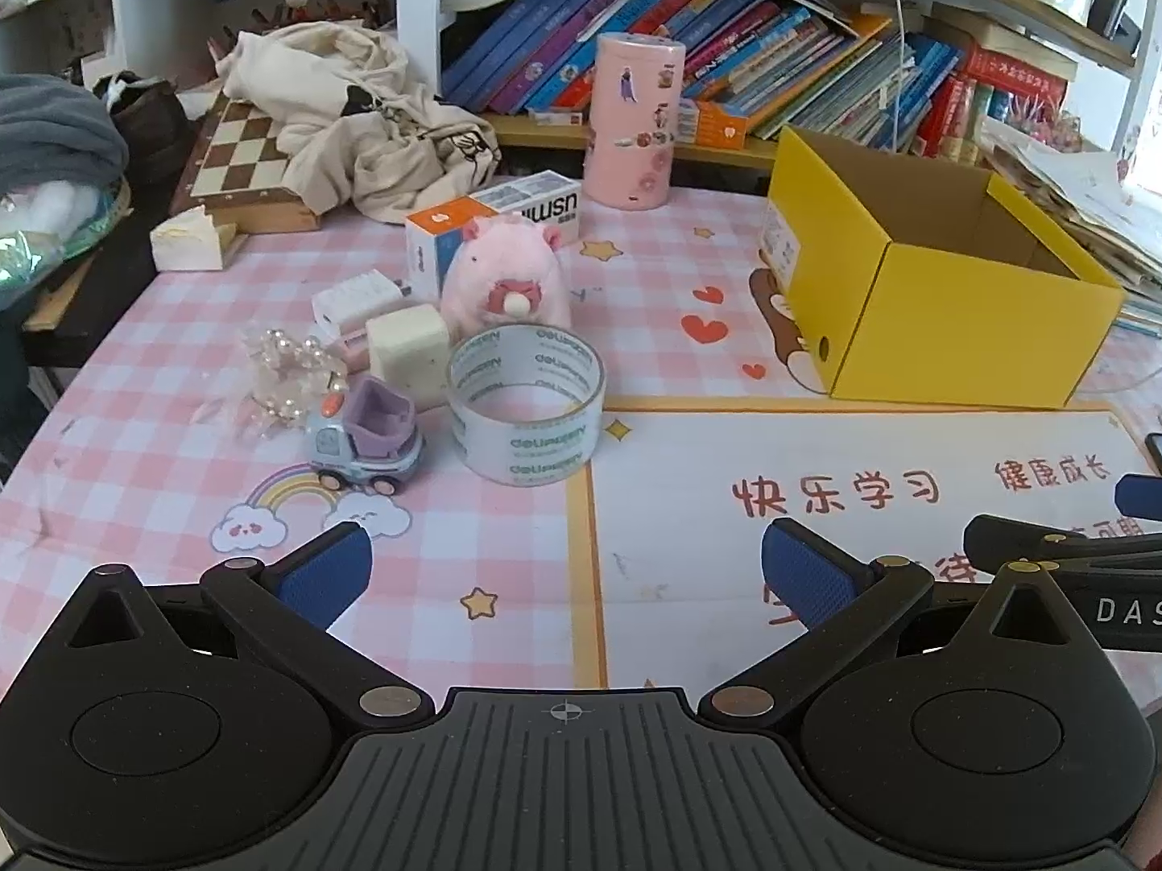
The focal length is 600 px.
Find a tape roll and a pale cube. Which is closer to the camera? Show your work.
Tape roll: at (527, 401), depth ≈ 35.4 cm
Pale cube: at (411, 348), depth ≈ 31.3 cm
Compare the depths: 31.3 < 35.4
Closer: pale cube
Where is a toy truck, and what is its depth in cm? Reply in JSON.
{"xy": [366, 441], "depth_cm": 27.4}
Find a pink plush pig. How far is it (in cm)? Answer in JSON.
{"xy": [507, 284], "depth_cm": 31.4}
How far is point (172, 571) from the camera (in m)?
0.24
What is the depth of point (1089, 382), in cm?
41.9
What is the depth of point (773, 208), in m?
0.49
